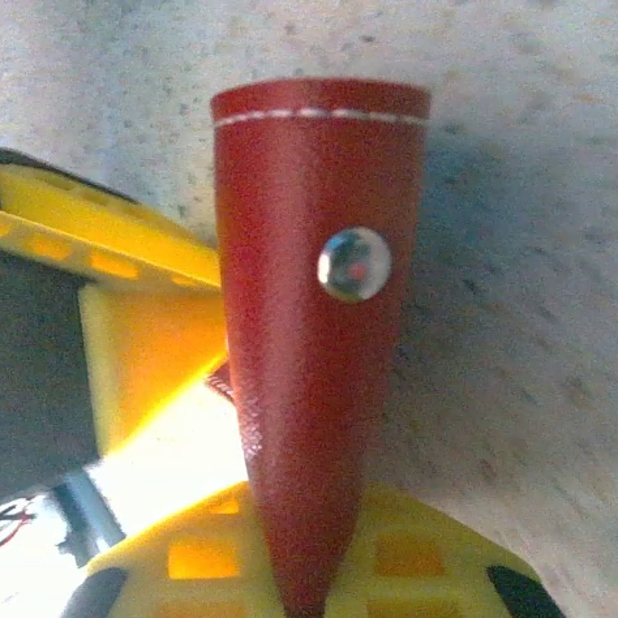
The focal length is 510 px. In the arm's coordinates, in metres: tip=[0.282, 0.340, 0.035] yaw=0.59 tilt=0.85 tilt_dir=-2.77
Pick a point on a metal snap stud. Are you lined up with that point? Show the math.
Metal snap stud: at (353, 264)
Going straight down, the gripper lands at: (398, 452)
Offset right in the picture ≈ 0.024 m (as if seen from straight overhead; perspective puts the point's pixel left of the landing spot)
Offset up in the picture ≈ 0.050 m
Picture right, in the arm's axes = (cos(yaw), sin(yaw)) = (cos(0.59), sin(0.59)) = (0.831, 0.556)
Picture up, in the arm's axes = (-sin(yaw), cos(yaw)) = (-0.556, 0.831)
Move = offset right × picture right + offset up × picture up = 0.024 × (0.831, 0.556) + 0.050 × (-0.556, 0.831) = (-0.008, 0.055) m
Goal = tip + move = (0.282, 0.340) + (-0.008, 0.055) = (0.274, 0.395) m
Distance to move = √((-0.008)² + 0.055²) = 0.056 m
Lined up (within 0.02 m)? 0.056 ≥ 0.02, so no
